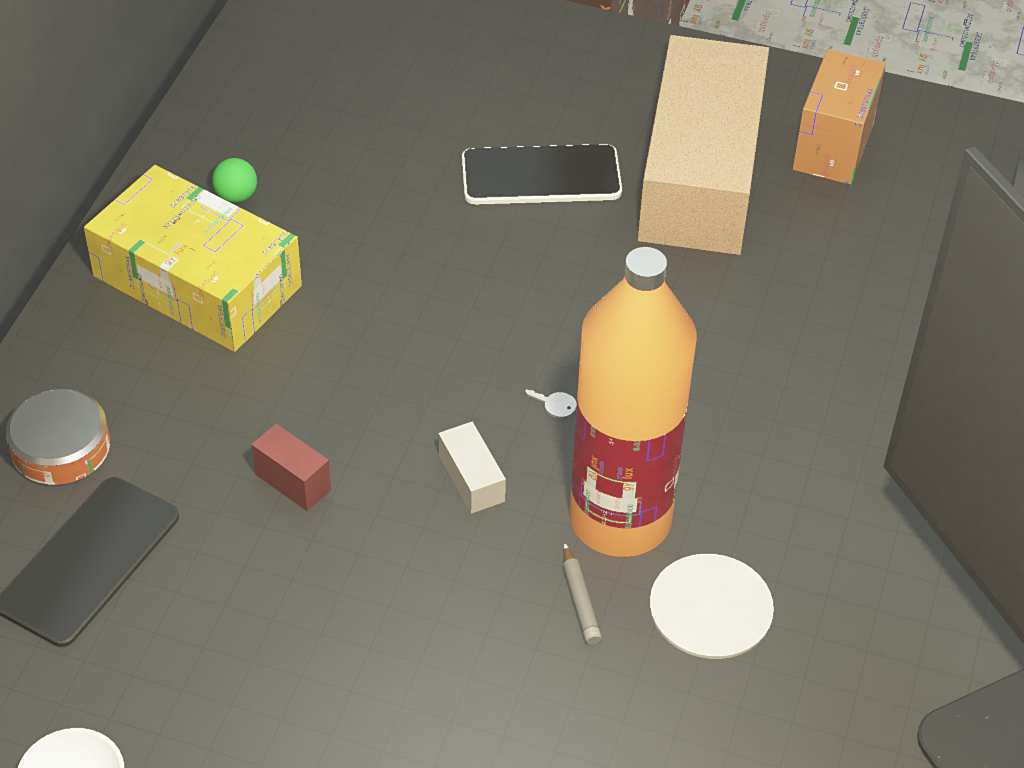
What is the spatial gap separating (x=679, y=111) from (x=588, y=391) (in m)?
0.47

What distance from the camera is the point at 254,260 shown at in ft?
5.95

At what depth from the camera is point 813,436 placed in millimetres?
1780

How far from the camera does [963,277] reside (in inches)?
56.52

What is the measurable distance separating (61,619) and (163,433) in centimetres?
21.0

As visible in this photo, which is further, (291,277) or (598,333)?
(291,277)

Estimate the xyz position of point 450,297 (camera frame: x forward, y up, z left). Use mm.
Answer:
(1880, 81, 57)

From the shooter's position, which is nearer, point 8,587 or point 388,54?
point 8,587

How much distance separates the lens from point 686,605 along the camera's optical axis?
165.6 centimetres

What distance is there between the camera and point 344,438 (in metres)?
1.77

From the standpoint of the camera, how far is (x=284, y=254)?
72.02 inches

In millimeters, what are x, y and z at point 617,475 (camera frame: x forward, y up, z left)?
(1609, -73, -84)

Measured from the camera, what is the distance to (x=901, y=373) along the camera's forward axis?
183.0cm

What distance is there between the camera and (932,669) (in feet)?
5.33

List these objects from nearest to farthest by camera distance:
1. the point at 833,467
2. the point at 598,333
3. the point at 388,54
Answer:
1. the point at 598,333
2. the point at 833,467
3. the point at 388,54

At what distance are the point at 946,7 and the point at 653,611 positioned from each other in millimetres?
1986

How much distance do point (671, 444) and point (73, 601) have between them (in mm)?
503
